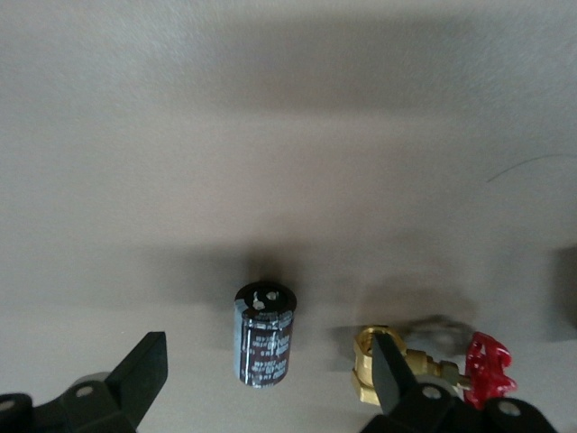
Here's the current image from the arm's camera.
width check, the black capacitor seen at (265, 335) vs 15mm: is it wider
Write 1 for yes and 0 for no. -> 1
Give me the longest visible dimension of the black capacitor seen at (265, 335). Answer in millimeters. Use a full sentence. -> Based on the photo, the length of the black capacitor seen at (265, 335) is estimated at 53mm.
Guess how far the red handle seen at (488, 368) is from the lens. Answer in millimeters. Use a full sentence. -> Seen from the camera, the red handle seen at (488, 368) lies at a depth of 160mm.
